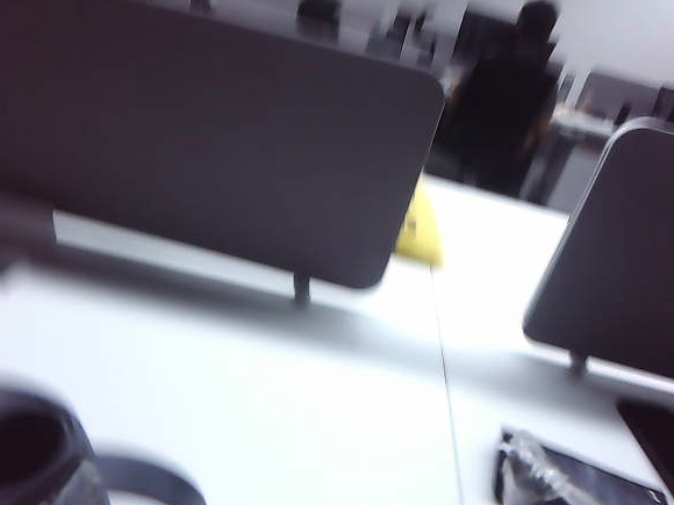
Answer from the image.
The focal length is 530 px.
The range from the camera to the surface at x=573, y=296 is 67.5 cm.
Judging by eye, the surface at x=110, y=347 is 54.4 cm from the camera.
Comparing how far the surface at x=119, y=166 and the surface at x=429, y=437 are from the camera, the farther is the surface at x=119, y=166.
The surface at x=159, y=28 has a depth from the camera of 58.7 cm.
The picture puts the surface at x=411, y=89 at a depth of 58.5 cm.
